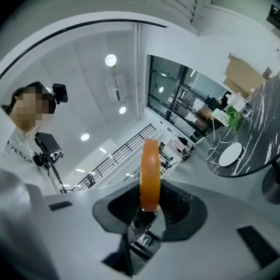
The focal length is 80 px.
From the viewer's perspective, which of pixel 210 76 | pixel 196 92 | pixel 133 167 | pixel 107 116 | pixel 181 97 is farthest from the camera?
pixel 133 167

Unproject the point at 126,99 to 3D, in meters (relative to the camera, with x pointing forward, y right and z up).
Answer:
(5.022, -0.900, 2.613)

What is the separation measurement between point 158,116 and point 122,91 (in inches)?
107.67

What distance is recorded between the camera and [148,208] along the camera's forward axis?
0.276 ft

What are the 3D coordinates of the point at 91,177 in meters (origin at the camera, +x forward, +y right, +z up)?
(5.005, -3.295, -2.460)

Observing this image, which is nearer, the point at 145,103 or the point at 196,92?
the point at 196,92

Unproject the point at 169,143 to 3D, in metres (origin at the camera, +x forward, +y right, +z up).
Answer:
(5.277, 1.942, -0.241)

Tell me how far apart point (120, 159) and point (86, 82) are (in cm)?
463.8

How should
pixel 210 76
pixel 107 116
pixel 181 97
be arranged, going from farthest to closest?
pixel 107 116, pixel 181 97, pixel 210 76

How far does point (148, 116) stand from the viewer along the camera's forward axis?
5982 millimetres

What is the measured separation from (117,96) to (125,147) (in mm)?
3182

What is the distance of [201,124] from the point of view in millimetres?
3452

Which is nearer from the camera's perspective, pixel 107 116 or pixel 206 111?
pixel 206 111

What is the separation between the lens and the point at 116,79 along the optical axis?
3.678 metres

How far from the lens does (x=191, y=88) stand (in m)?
2.863

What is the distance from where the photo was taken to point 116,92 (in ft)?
12.361

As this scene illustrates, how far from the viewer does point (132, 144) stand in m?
5.612

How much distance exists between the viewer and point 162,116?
17.594 ft

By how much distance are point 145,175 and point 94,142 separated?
20.418ft

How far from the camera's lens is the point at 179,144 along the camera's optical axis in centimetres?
459.0

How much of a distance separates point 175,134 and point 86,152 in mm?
6158

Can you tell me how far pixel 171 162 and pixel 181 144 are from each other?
5.508 feet

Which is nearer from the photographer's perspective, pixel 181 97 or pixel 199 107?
pixel 199 107
